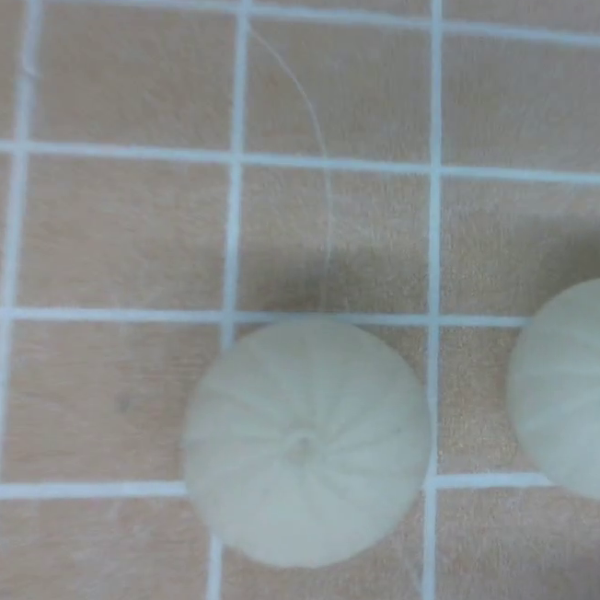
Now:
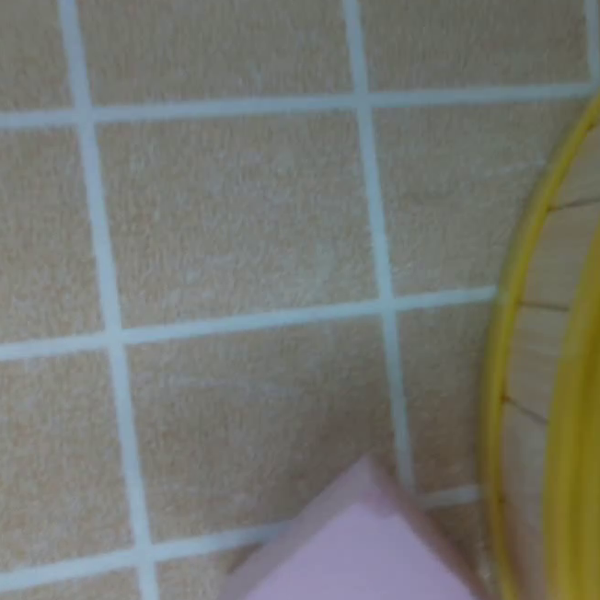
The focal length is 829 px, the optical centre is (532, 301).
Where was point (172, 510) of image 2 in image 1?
out of view
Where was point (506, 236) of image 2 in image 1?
out of view
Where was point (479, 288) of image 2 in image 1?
out of view
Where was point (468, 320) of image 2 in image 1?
out of view
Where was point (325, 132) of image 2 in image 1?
out of view
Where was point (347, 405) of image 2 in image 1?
out of view
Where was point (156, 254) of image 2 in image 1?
out of view
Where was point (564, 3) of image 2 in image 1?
out of view
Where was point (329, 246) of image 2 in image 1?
out of view
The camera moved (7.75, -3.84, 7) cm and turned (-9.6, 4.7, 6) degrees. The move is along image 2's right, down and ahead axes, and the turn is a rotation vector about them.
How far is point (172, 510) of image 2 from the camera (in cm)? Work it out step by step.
In image 1: out of view, so can't triangulate
Depth by eye ≈ 15.2 cm
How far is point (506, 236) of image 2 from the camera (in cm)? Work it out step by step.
In image 1: out of view, so can't triangulate
Depth by eye ≈ 16.8 cm
